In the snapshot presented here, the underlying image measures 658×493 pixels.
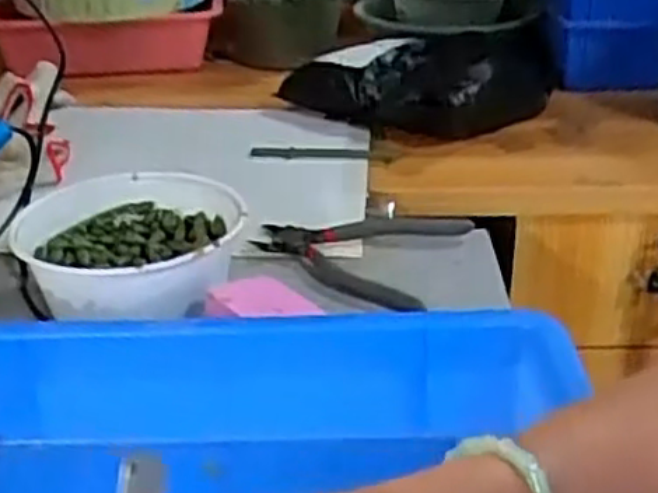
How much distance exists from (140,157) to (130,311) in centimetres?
40.6

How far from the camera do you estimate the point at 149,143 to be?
103.6cm

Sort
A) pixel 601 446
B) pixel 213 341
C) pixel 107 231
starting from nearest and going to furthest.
pixel 601 446, pixel 213 341, pixel 107 231

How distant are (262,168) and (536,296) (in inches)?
11.83

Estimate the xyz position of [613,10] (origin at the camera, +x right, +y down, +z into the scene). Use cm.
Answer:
(32.2, -26.7, 105.7)

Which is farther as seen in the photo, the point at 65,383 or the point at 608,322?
the point at 608,322

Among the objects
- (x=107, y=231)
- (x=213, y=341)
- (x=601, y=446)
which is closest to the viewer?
(x=601, y=446)

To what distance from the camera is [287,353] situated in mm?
519

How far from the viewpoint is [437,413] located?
53.6 cm

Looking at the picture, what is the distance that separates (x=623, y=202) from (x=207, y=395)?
50.0 cm

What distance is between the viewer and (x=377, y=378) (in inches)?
20.68

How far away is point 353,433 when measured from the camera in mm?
537

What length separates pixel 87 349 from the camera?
1.708 feet

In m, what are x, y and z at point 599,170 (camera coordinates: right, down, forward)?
(0.260, -0.073, 0.896)

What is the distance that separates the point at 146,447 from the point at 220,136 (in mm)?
562

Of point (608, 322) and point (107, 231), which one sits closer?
point (107, 231)

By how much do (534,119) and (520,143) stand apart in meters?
0.06

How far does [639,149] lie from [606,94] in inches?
7.17

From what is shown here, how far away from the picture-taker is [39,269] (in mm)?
628

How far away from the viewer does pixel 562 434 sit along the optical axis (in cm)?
32.7

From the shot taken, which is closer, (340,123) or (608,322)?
(608,322)

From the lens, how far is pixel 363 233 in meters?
0.79

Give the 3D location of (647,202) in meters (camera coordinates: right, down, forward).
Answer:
(0.296, -0.041, 0.870)
